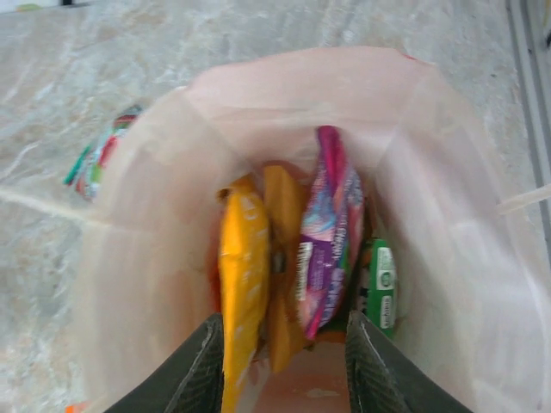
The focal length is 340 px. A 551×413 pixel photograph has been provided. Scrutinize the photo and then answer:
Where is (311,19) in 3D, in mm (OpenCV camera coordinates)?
(42, -241, 429)

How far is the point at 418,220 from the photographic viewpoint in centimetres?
22.6

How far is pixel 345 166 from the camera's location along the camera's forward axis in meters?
0.22

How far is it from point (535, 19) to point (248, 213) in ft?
1.55

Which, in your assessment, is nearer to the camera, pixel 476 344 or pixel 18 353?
pixel 476 344

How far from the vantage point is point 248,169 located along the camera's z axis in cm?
28.1

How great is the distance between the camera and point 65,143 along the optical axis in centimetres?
43.8

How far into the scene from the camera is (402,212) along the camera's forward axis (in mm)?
249

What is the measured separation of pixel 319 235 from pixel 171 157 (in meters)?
0.10

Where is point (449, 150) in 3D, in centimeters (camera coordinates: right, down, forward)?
(8.3, -2.8, 16.3)

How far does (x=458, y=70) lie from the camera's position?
15.72 inches

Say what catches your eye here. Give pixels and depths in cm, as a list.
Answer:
- paper bag (448,241): 20.0 cm

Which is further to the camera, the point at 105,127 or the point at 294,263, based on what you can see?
the point at 105,127

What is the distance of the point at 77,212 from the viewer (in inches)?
16.59

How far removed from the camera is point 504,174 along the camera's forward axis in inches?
5.39

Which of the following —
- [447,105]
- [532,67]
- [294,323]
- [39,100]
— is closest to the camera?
[447,105]

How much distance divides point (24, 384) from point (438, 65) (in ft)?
2.05

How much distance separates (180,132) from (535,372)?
191 millimetres
